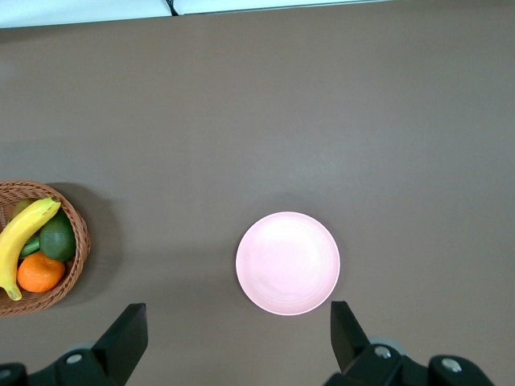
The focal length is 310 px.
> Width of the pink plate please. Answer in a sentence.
The width across the pink plate works out to 197 mm.
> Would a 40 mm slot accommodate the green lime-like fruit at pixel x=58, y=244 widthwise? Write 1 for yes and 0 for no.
0
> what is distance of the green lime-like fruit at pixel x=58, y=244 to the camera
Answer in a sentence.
The green lime-like fruit at pixel x=58, y=244 is at a depth of 554 mm.
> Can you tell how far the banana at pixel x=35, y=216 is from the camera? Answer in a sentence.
The camera's distance to the banana at pixel x=35, y=216 comes out to 535 mm.
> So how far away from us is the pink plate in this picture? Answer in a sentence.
The pink plate appears at a camera distance of 607 mm.
